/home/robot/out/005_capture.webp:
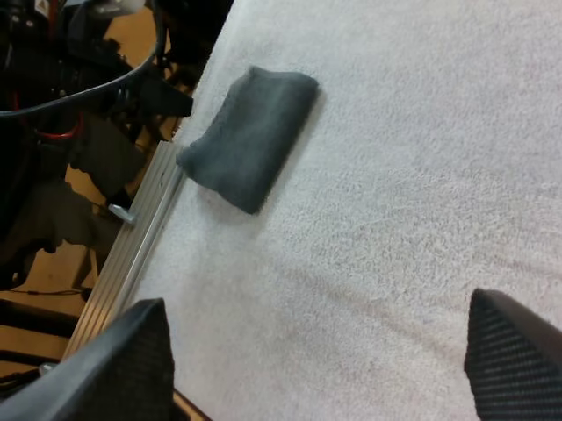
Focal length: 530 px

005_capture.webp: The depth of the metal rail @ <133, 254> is 0.70 m.
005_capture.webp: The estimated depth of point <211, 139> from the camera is 0.60 m.
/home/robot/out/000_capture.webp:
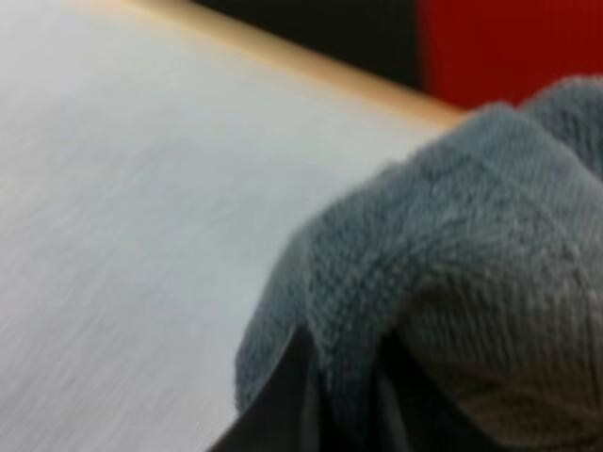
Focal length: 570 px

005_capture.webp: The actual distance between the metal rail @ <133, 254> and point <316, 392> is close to 0.37 m.
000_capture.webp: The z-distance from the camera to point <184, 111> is 0.46 m.
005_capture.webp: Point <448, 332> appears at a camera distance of 0.36 m.
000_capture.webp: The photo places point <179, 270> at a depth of 0.38 m.
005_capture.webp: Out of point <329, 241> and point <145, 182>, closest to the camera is point <329, 241>.
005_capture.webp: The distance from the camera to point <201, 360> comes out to 0.53 m.
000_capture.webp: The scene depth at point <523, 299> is 0.10 m.
